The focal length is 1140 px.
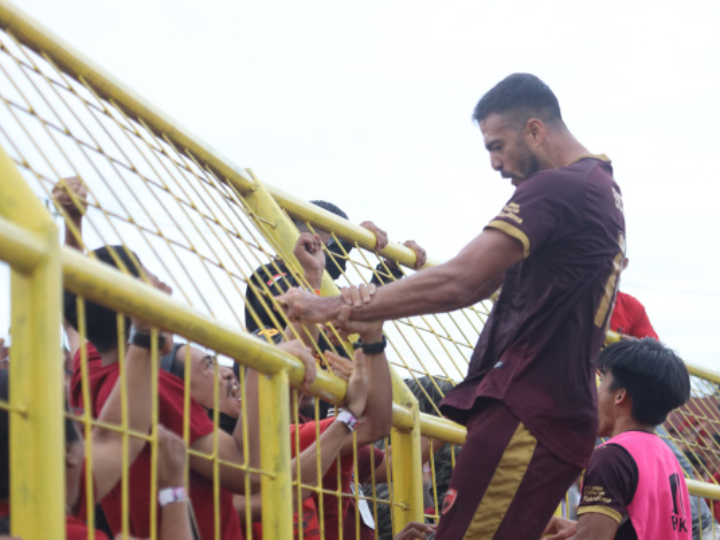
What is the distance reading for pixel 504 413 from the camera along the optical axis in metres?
3.41

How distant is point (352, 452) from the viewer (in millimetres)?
3851

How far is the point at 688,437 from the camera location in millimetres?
6240

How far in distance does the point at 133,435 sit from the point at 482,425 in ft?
4.45

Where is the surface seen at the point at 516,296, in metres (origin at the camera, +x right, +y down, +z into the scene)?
(0.50, 0.08, 3.60)

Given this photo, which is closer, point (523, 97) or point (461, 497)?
point (461, 497)

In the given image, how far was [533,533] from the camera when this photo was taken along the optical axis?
336 cm

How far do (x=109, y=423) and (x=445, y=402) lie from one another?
1455 millimetres

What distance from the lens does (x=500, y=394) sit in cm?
342

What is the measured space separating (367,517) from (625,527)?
2.93ft

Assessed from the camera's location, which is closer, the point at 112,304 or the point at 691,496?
the point at 112,304

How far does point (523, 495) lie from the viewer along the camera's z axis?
3336 mm

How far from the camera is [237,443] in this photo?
3070mm

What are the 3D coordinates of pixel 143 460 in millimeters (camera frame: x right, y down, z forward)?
(-515, 451, 2709)

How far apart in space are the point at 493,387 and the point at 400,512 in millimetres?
665

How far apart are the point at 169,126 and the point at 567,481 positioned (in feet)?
5.60

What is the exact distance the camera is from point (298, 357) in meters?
3.10

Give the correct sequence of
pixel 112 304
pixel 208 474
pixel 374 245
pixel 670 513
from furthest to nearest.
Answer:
pixel 374 245
pixel 670 513
pixel 208 474
pixel 112 304

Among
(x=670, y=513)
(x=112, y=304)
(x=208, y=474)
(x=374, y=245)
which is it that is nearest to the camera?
(x=112, y=304)

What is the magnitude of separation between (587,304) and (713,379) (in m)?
3.59

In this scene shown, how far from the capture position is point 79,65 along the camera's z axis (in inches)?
133

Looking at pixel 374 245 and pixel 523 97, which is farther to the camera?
pixel 374 245

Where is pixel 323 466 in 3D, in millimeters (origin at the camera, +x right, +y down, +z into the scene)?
(-112, 596, 3447)
